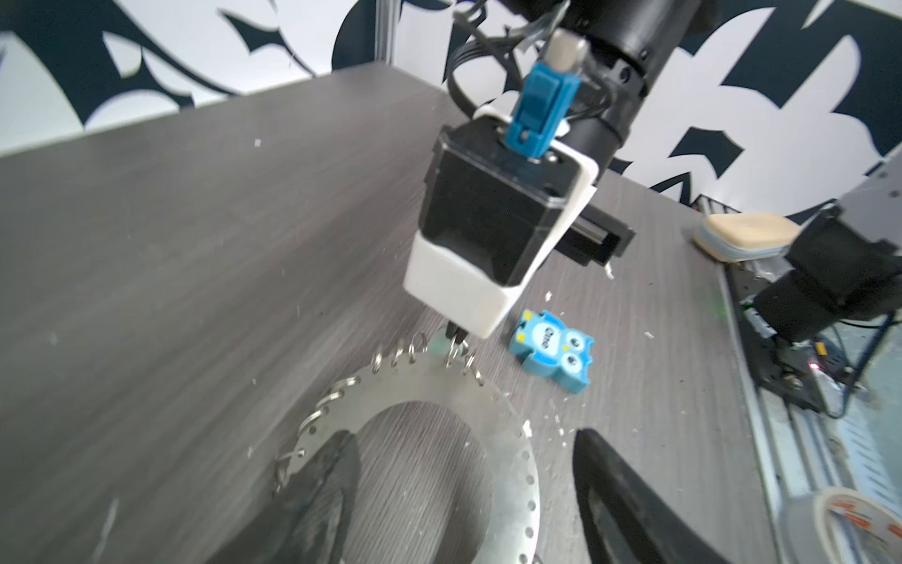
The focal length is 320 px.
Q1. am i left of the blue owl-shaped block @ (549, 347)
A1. yes

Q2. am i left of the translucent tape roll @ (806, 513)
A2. yes

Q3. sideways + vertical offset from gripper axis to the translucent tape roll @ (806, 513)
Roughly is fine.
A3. 25 cm to the right / 17 cm down

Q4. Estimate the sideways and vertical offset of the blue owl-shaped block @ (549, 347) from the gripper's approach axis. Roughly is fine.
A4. 8 cm to the right / 9 cm down

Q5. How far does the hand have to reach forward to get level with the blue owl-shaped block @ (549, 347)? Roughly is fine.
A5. 15 cm

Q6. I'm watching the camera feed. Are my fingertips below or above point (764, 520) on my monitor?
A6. above

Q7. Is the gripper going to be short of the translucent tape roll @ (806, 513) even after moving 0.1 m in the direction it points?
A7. no

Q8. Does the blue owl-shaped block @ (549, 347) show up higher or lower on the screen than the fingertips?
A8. higher

